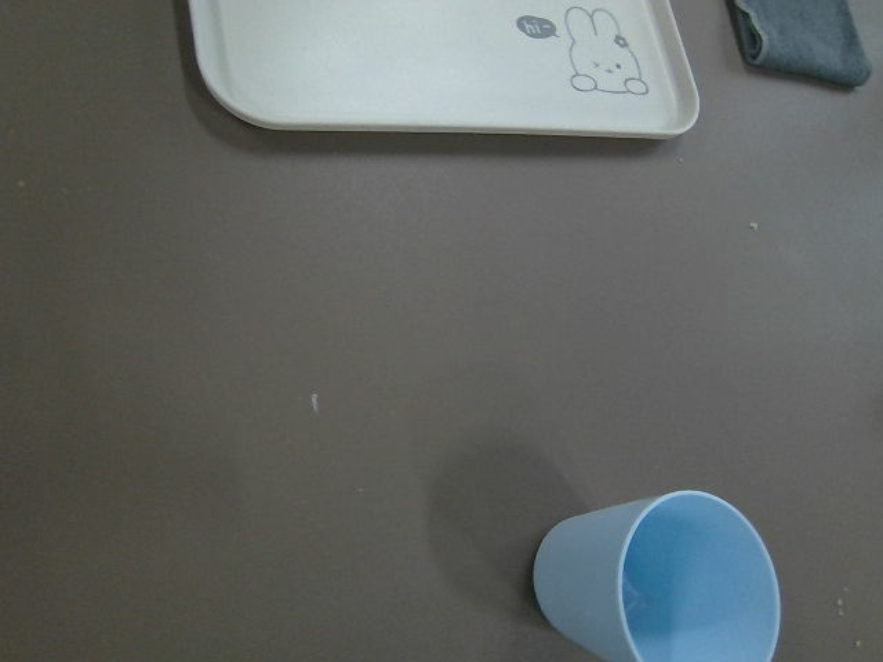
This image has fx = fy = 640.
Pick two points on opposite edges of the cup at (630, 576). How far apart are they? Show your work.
Actual size ≈ 10.1 cm
Endpoints: (534, 576), (776, 576)
Size in pixels = 776 − 534 = 242 px
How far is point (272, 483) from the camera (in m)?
0.283
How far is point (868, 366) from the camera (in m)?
0.420
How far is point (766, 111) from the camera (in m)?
0.446
